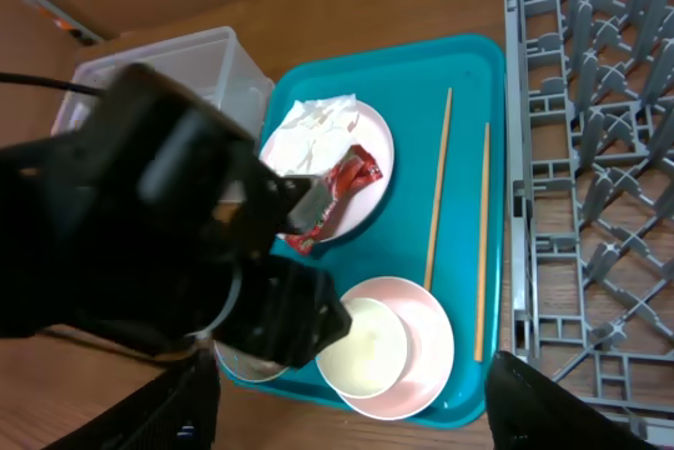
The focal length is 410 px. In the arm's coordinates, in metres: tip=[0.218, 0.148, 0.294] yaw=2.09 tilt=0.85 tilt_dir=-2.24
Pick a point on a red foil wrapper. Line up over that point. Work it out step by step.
Red foil wrapper: at (356, 173)
Spot straight below the gripper: (483, 370)
Offset right in the image ≈ -0.114 m
Offset up in the image ≈ 0.203 m
Image right, in the arm's axes = (cos(yaw), sin(yaw)) = (cos(2.09), sin(2.09)) = (-0.496, 0.868)
Image up, in the arm's axes = (-sin(yaw), cos(yaw)) = (-0.868, -0.496)
Move = offset right × image right + offset up × image up = -0.114 × (-0.496, 0.868) + 0.203 × (-0.868, -0.496) = (-0.120, -0.200) m
Target = tip + move = (0.218, 0.148) + (-0.120, -0.200) = (0.098, -0.052) m
Length of the move = √((-0.120)² + (-0.200)²) = 0.233 m
Lined up already (within 0.02 m)? 0.233 ≥ 0.02, so no
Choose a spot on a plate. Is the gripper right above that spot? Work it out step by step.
Plate: at (352, 210)
Spot straight below the gripper: (483, 370)
Offset right in the image ≈ -0.126 m
Offset up in the image ≈ 0.167 m
Image right, in the arm's axes = (cos(yaw), sin(yaw)) = (cos(2.09), sin(2.09)) = (-0.496, 0.868)
Image up, in the arm's axes = (-sin(yaw), cos(yaw)) = (-0.868, -0.496)
Move = offset right × image right + offset up × image up = -0.126 × (-0.496, 0.868) + 0.167 × (-0.868, -0.496) = (-0.082, -0.192) m
Target = tip + move = (0.218, 0.148) + (-0.082, -0.192) = (0.136, -0.044) m
Length of the move = √((-0.082)² + (-0.192)²) = 0.209 m
Lined up (within 0.02 m)? 0.209 ≥ 0.02, so no
